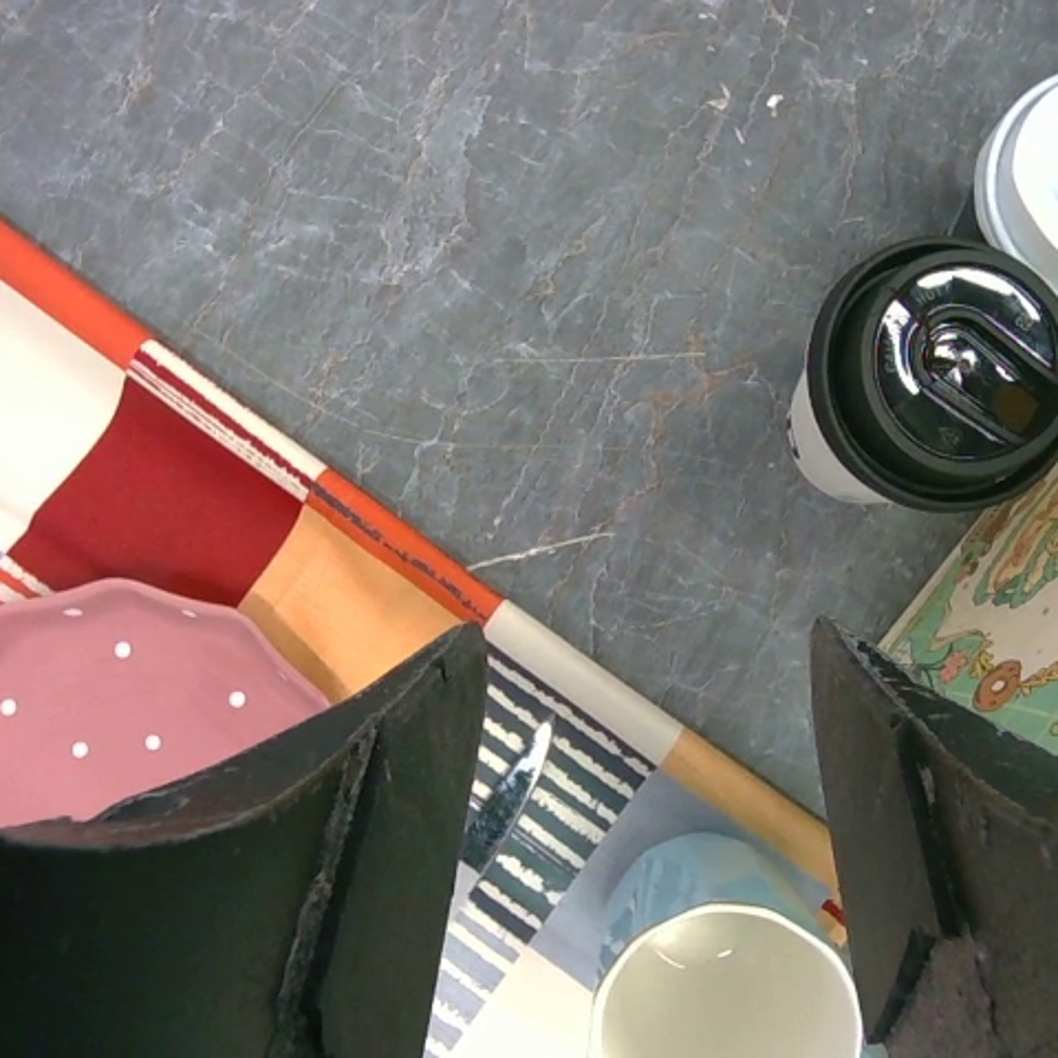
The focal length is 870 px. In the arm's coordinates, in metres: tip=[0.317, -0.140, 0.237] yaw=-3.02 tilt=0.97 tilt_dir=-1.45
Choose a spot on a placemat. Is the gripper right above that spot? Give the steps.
Placemat: pixel (98, 461)
Going straight down, the gripper lands at: (653, 621)
Error right in the picture ~ -0.237 m
Error up in the picture ~ 0.068 m
Picture right, in the arm's axes = (cos(yaw), sin(yaw)) = (cos(-3.02), sin(-3.02)) = (-0.993, -0.121)
Picture up, in the arm's axes = (-sin(yaw), cos(yaw)) = (0.121, -0.993)
Move = error right * picture right + error up * picture up = -0.237 * (-0.993, -0.121) + 0.068 * (0.121, -0.993) = (0.244, -0.039) m
Target = tip + move = (0.317, -0.140) + (0.244, -0.039) = (0.561, -0.179) m
Distance to move = sqrt(0.244**2 + (-0.039)**2) = 0.247 m
Lined up (within 0.02 m)? 0.247 >= 0.02, so no
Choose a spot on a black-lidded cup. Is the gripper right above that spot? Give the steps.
Black-lidded cup: pixel (940, 395)
Going straight down, the gripper lands at: (653, 621)
Error right in the picture ~ 0.088 m
Error up in the picture ~ 0.069 m
Picture right, in the arm's axes = (cos(yaw), sin(yaw)) = (cos(-3.02), sin(-3.02)) = (-0.993, -0.121)
Picture up, in the arm's axes = (-sin(yaw), cos(yaw)) = (0.121, -0.993)
Move = error right * picture right + error up * picture up = 0.088 * (-0.993, -0.121) + 0.069 * (0.121, -0.993) = (-0.079, -0.079) m
Target = tip + move = (0.317, -0.140) + (-0.079, -0.079) = (0.238, -0.219) m
Distance to move = sqrt((-0.079)**2 + (-0.079)**2) = 0.112 m
Lined up (within 0.02 m)? 0.112 >= 0.02, so no
